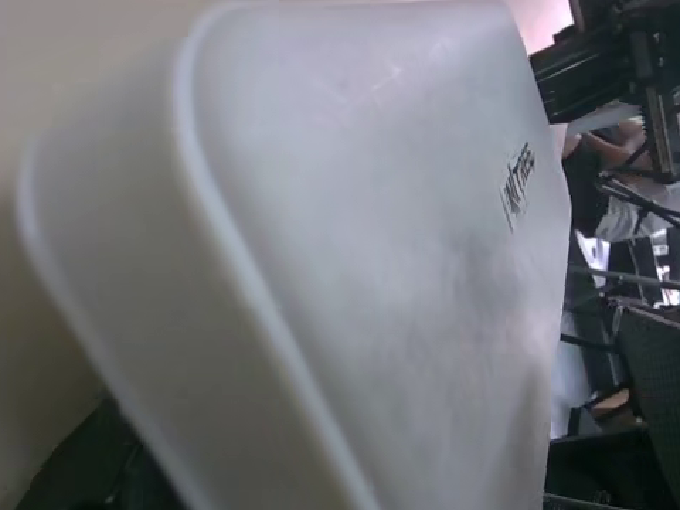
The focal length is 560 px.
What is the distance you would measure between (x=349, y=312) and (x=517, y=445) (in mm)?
48

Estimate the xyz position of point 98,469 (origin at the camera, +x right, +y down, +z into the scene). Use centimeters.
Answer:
(-2.7, 2.4, 6.3)

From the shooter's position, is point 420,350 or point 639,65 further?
point 639,65

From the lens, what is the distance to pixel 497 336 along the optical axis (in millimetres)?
93

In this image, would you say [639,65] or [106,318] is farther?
[639,65]

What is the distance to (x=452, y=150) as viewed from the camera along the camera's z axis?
96 mm

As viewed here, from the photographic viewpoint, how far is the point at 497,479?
0.081 m

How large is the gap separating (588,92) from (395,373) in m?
0.241

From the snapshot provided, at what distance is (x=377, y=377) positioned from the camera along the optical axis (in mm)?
62

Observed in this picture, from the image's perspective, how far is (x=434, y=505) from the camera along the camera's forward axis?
64 mm

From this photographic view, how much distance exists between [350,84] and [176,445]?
50 millimetres

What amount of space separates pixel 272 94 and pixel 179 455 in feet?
0.135

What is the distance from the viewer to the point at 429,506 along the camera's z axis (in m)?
0.063

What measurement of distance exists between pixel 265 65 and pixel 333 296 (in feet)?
0.087

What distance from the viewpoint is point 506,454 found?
0.086 m

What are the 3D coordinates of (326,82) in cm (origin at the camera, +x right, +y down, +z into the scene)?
(-0.2, -2.1, 7.1)

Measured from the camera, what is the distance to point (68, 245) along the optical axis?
0.059m

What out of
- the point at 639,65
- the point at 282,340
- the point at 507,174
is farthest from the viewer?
the point at 639,65

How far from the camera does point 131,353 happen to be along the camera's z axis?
60 millimetres

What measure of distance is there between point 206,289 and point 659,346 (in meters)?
0.070

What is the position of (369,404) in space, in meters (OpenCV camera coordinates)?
(0.003, 0.016, 0.060)

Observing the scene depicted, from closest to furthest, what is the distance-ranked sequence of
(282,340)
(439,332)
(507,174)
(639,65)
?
1. (282,340)
2. (439,332)
3. (507,174)
4. (639,65)

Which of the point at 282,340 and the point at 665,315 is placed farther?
the point at 665,315
